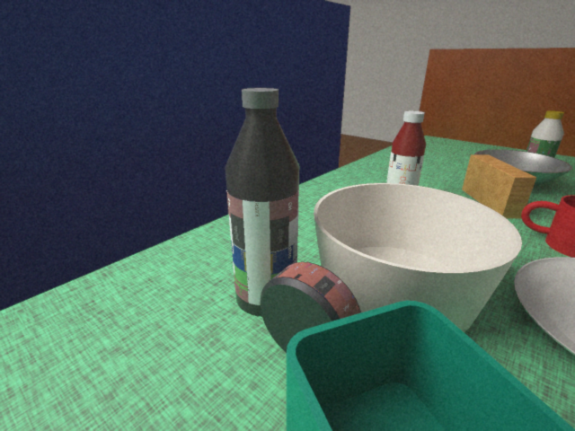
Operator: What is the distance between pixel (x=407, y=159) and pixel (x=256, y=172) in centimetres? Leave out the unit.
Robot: 34.1
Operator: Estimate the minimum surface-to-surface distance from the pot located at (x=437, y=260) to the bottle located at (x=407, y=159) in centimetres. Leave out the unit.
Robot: 12.1
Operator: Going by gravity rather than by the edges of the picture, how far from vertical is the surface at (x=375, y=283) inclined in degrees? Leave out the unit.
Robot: 9
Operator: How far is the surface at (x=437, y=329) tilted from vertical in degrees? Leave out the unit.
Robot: 0
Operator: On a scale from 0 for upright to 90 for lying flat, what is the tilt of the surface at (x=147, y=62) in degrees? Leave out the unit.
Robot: 0
